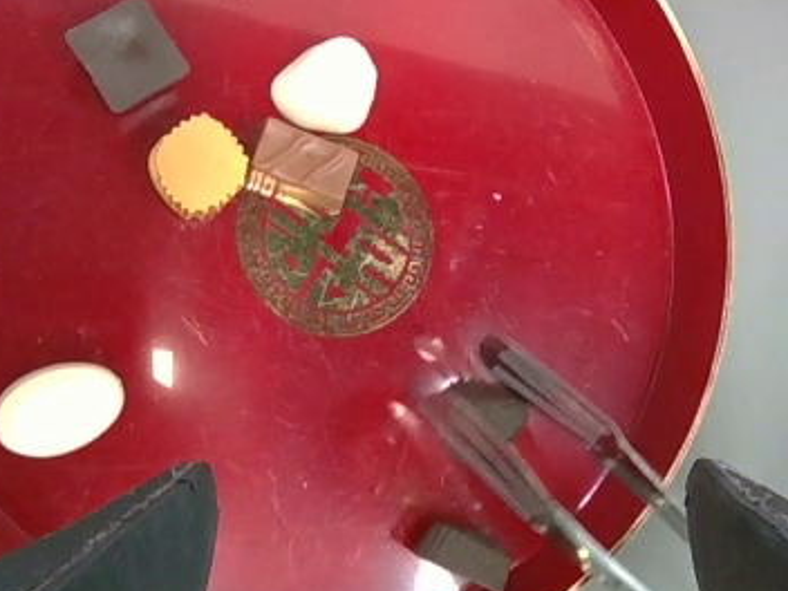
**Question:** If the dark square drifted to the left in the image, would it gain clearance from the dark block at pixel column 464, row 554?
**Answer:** yes

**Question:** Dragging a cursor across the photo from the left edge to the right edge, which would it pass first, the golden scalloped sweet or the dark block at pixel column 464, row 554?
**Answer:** the golden scalloped sweet

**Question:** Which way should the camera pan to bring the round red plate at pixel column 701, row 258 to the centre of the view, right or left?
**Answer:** right

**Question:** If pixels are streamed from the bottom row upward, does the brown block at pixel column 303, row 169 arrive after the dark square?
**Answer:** no

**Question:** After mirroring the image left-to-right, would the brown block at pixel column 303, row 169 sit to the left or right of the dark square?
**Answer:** left

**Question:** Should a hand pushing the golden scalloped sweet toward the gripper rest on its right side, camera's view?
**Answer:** no

